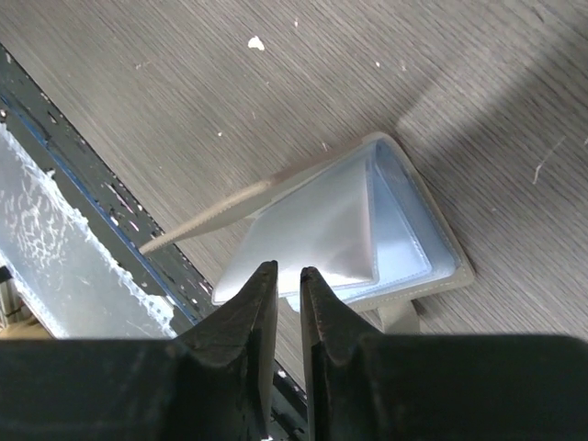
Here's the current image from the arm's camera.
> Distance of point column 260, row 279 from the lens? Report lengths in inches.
Maybe 5.0 in.
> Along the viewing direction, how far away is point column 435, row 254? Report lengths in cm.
Point column 435, row 254 sits about 19.0 cm away.
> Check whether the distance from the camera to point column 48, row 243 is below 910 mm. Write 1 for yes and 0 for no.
1
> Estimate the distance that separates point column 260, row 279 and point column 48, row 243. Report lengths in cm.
approx 50.7 cm
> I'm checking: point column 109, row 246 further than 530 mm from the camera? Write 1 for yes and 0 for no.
0
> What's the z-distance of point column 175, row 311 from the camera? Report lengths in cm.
38.3 cm, roughly.
